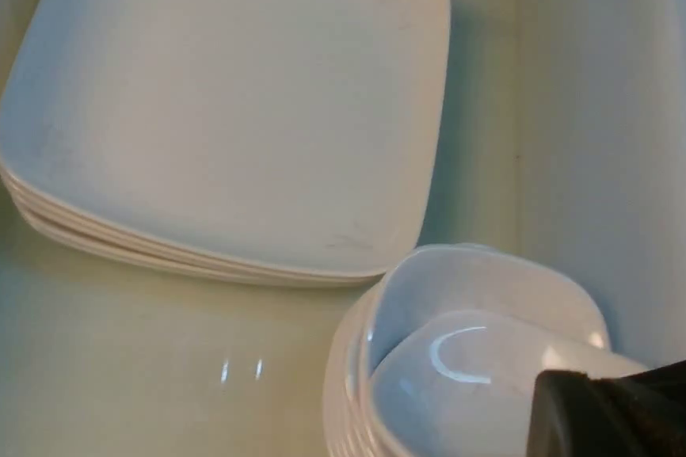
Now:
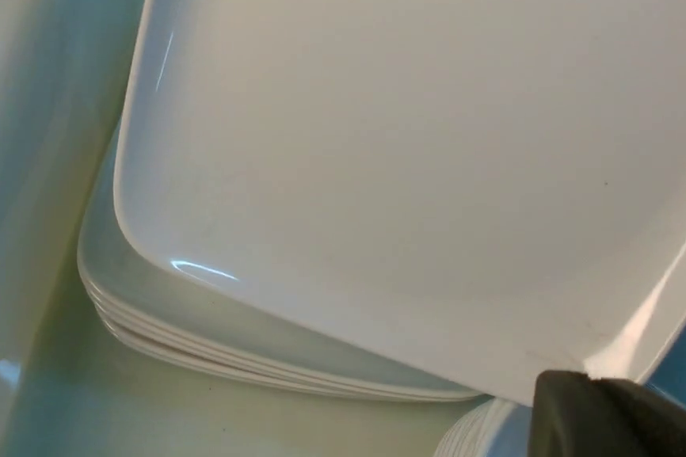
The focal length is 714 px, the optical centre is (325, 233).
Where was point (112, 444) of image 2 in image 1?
[33, 327]
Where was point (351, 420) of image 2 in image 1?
[263, 306]
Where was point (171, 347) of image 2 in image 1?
[87, 233]
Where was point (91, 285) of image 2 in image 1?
[5, 171]
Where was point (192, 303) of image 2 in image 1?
[106, 191]
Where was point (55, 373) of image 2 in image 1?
out of view
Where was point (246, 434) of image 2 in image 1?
[163, 318]
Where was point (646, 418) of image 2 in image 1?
on the gripper
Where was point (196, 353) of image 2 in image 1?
[111, 238]
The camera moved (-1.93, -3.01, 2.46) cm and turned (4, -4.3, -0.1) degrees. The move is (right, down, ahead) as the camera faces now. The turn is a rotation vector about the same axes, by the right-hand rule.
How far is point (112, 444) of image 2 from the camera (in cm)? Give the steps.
In image 1: (33, 327)
Lens distortion: small
Without the rotation = (33, 327) rotated by (-4, 4.3, 0.1) degrees = (91, 375)
Disparity in y = 375 - 444 = -69 px
Pixels from centre = 375 - 233 = 142 px
Depth = (focal length * move down - pixels from centre * move ahead) / disparity = (714 * (-3.01) - 142 * 2.46) / (-69) = (-2149.14 - 349.32) / (-69) = -2498.46 / (-69) = 36.2 cm
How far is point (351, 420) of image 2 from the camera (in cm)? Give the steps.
In image 1: (263, 306)
Lens distortion: small
Without the rotation = (263, 306) rotated by (-4, 4.3, 0.1) degrees = (316, 356)
Disparity in y = 356 - 420 = -64 px
Pixels from centre = 356 - 233 = 123 px
Depth = (focal length * move down - pixels from centre * move ahead) / disparity = (714 * (-3.01) - 123 * 2.46) / (-64) = (-2149.14 - 302.58) / (-64) = -2451.72 / (-64) = 38.3 cm
